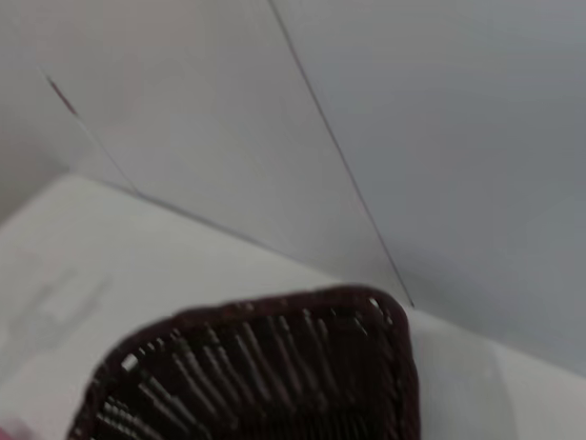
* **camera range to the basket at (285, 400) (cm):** 46
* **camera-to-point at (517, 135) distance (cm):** 27
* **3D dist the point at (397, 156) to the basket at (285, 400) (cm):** 21
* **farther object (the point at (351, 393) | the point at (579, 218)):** point at (351, 393)
